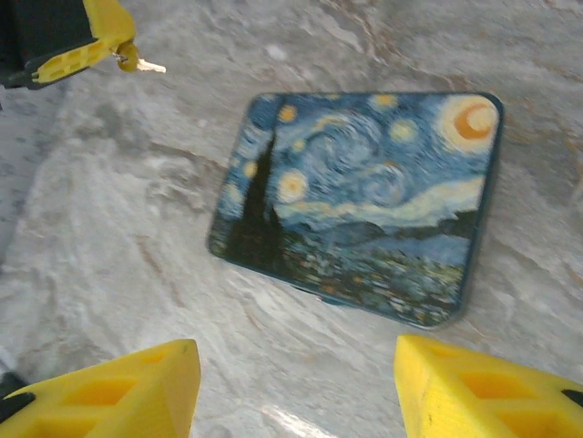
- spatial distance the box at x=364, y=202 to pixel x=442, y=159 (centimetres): 4.7
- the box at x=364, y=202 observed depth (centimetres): 20.6
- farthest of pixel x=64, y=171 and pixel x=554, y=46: pixel x=64, y=171
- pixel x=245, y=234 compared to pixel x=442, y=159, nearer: pixel x=442, y=159
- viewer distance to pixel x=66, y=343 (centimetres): 43.9
